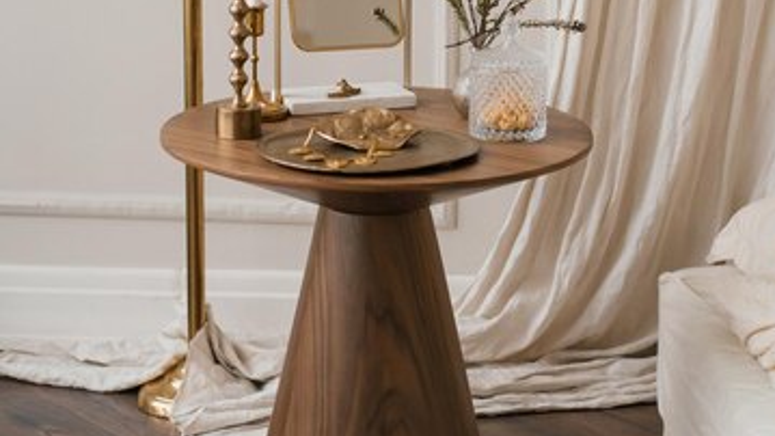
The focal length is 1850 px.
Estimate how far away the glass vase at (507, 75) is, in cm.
263.9
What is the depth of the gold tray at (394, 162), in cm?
250.0
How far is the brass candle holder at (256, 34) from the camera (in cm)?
277.0
